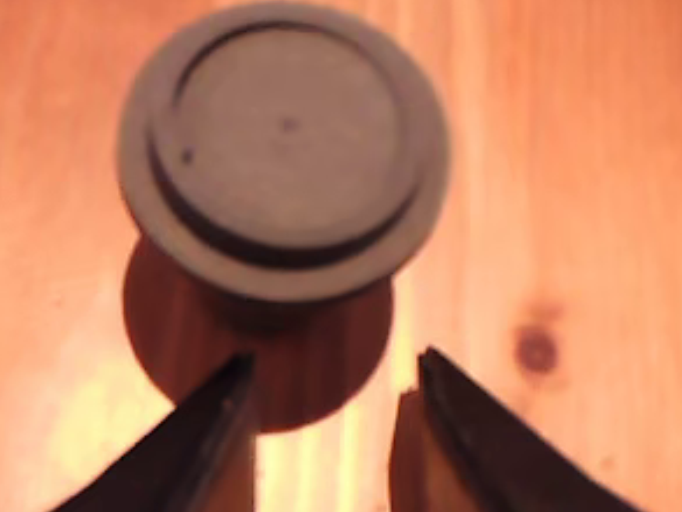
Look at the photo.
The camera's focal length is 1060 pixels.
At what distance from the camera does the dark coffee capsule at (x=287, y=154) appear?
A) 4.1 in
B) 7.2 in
A
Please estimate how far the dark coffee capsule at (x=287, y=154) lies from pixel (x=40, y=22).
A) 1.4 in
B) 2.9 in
B
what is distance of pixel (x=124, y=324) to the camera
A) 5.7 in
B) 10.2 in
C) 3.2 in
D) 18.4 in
A
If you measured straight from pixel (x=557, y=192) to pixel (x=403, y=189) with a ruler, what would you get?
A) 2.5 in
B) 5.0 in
A
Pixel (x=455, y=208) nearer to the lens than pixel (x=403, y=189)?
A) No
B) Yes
A
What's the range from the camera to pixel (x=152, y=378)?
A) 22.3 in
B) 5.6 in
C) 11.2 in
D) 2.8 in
B
